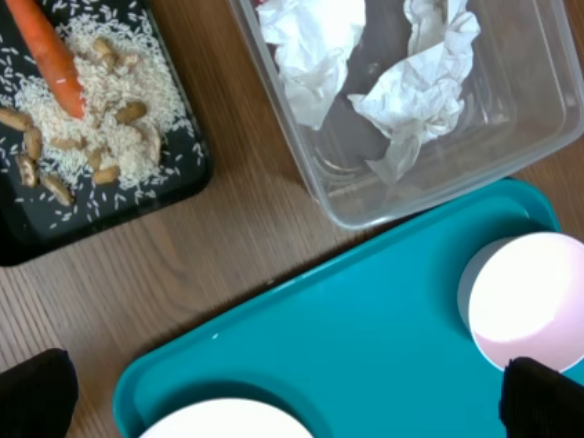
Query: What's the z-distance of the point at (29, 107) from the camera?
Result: Depth: 34.2 cm.
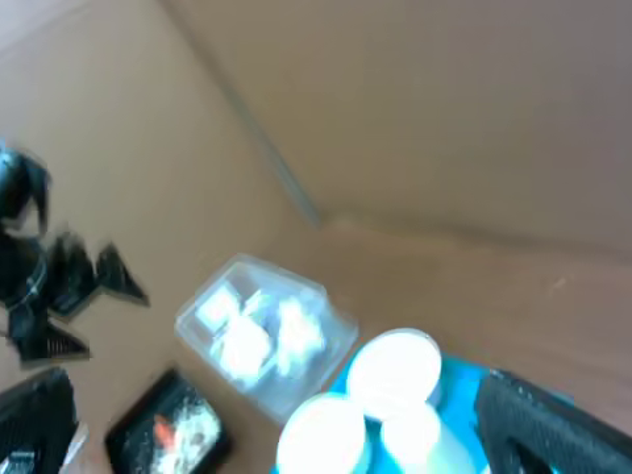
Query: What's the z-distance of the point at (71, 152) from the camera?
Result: Depth: 82.1 cm.
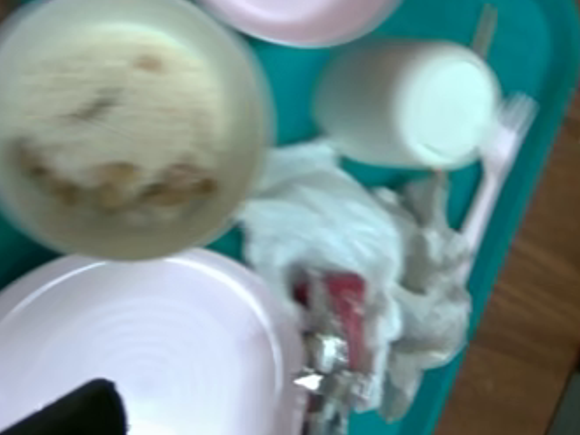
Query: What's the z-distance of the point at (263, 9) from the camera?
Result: Depth: 29.3 cm.
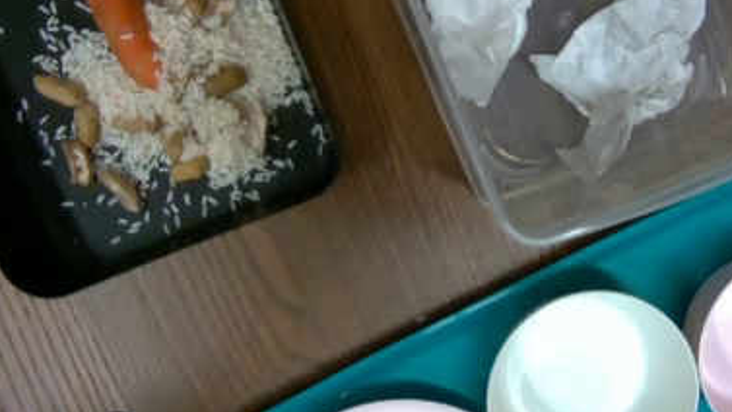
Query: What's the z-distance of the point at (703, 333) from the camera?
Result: Depth: 32.9 cm.
